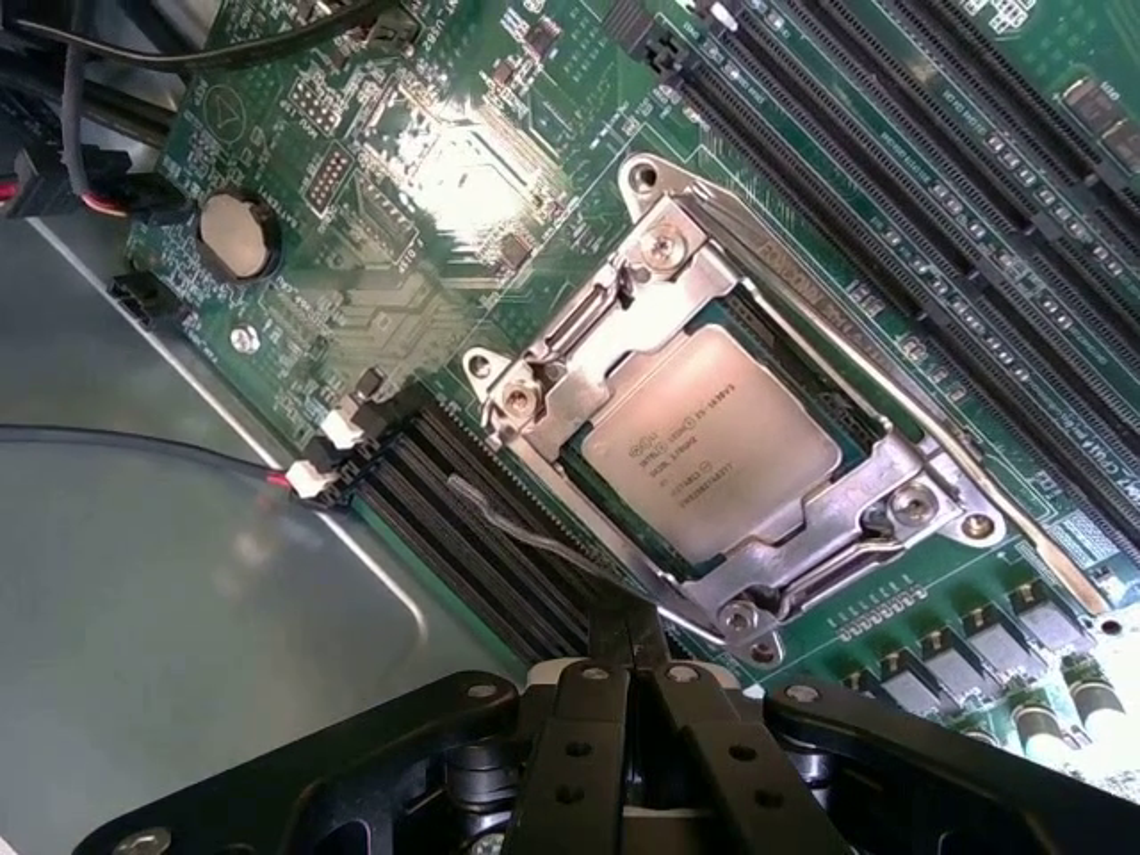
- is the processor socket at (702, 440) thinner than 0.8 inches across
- no
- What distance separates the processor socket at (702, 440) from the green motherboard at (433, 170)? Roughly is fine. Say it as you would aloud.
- three inches
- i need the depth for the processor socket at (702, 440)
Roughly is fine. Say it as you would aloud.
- six inches
